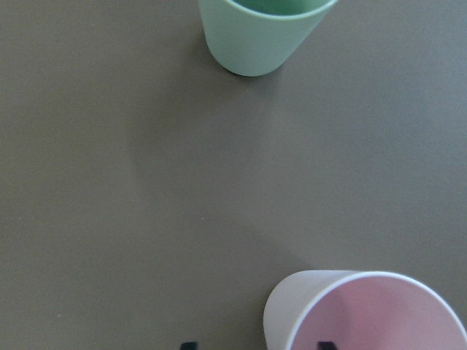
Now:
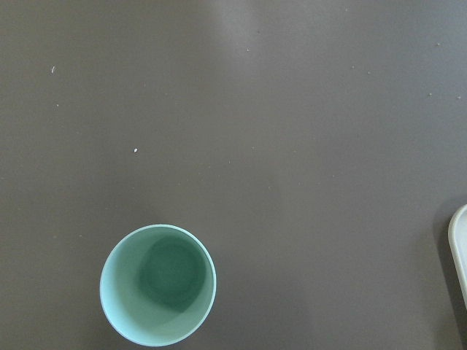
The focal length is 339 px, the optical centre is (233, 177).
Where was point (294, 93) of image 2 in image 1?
out of view
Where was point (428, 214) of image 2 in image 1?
out of view
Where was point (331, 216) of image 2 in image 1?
out of view
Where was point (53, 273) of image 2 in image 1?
[89, 36]
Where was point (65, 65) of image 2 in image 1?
out of view
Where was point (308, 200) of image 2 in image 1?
out of view
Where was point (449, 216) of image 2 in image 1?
out of view
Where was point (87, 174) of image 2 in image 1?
out of view
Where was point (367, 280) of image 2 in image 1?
out of view
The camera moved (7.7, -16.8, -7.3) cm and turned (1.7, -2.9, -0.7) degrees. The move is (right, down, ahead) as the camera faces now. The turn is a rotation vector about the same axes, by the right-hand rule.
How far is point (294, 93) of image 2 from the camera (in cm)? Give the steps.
In image 1: out of view, so can't triangulate
Estimated depth ~ 34.0 cm
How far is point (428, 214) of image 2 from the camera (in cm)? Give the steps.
In image 1: out of view, so can't triangulate
Estimated depth ~ 32.8 cm
